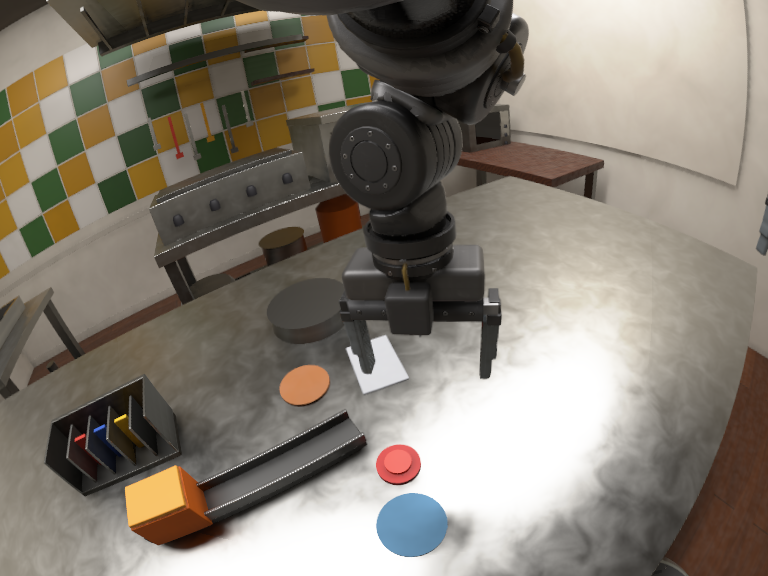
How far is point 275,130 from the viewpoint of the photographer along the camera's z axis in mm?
2733

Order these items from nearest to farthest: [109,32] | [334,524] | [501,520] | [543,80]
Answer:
1. [501,520]
2. [334,524]
3. [109,32]
4. [543,80]

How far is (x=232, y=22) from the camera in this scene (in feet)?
6.777

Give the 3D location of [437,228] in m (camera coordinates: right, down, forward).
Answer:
(0.037, -0.041, 0.234)

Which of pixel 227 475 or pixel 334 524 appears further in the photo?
pixel 227 475

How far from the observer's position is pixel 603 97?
5.194ft

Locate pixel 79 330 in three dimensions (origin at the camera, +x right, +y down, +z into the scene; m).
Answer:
(-2.903, 0.405, 2.327)

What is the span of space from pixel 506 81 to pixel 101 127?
312.8 centimetres

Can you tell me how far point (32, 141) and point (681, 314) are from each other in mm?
3811

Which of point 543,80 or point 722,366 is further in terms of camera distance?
point 543,80

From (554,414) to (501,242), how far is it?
0.547 metres

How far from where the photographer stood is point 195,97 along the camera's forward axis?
7.283 ft

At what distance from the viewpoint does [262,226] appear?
306.0 cm

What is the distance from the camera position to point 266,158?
1.458 meters

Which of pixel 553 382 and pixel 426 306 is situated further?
pixel 553 382

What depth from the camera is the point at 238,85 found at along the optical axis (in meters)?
2.371

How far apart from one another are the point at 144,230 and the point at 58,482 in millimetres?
2665

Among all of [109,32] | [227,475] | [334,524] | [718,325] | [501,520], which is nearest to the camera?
[501,520]

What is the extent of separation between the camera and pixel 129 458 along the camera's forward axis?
0.404 meters

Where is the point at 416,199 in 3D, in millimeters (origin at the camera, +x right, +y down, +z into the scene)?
(22, -59, 223)

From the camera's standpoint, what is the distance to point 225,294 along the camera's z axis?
2.835 feet

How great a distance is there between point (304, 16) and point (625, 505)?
357.3 centimetres

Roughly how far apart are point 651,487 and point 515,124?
2.580m
